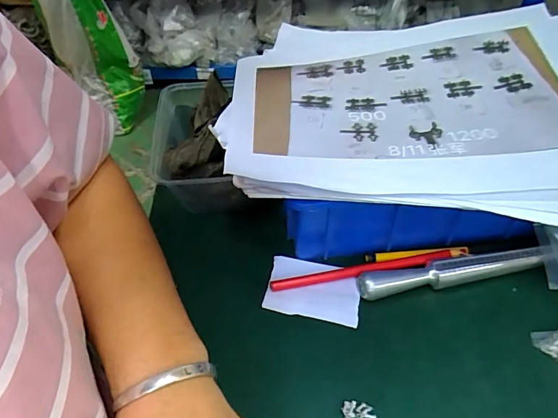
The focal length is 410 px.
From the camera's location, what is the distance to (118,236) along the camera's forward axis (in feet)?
0.84

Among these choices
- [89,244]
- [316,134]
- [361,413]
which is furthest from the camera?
[316,134]

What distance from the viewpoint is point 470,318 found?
0.32m

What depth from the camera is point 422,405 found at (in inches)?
10.79

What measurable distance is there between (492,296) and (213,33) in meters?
2.24

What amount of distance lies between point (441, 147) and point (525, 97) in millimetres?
89

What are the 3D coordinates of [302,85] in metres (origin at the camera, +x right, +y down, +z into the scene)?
(0.022, -0.115, 0.376)

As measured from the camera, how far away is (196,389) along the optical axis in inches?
8.26

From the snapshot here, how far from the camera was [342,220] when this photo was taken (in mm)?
356

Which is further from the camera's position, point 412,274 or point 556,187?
point 412,274

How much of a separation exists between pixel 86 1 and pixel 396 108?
175.8 cm

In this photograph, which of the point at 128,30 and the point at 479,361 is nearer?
the point at 479,361

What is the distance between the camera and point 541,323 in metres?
0.31

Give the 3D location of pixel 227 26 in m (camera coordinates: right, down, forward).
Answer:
(-0.286, -1.016, 2.254)

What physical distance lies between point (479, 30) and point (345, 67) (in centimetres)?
12.8

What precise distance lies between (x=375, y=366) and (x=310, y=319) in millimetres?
58

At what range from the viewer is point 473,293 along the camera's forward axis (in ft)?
1.09

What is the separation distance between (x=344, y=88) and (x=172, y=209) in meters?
0.20

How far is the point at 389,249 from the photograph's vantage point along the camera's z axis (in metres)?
0.36

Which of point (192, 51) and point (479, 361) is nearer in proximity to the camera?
point (479, 361)

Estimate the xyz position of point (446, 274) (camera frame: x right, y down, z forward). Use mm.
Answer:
(136, 53, 327)

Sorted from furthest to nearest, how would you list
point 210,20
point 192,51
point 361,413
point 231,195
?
1. point 210,20
2. point 192,51
3. point 231,195
4. point 361,413

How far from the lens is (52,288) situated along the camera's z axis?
19.9cm
